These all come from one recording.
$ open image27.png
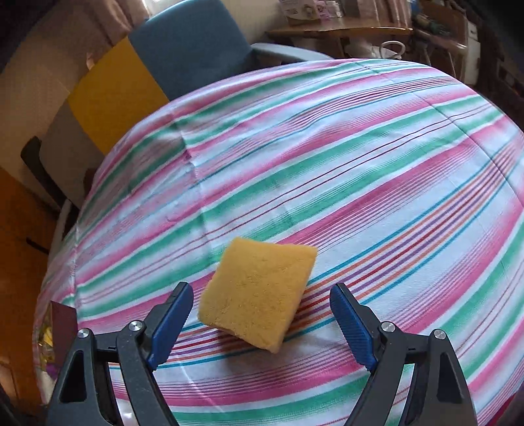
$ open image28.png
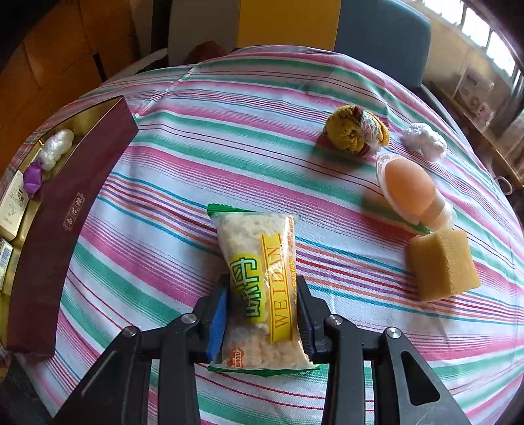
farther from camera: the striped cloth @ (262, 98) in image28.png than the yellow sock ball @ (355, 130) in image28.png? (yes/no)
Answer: Yes.
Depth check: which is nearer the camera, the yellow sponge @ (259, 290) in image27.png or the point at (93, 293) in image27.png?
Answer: yellow sponge @ (259, 290) in image27.png
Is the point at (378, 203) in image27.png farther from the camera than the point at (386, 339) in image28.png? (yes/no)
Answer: Yes.
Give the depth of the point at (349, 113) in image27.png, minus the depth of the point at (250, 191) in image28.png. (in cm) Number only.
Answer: 3.4
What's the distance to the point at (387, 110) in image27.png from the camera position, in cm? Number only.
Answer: 17.4
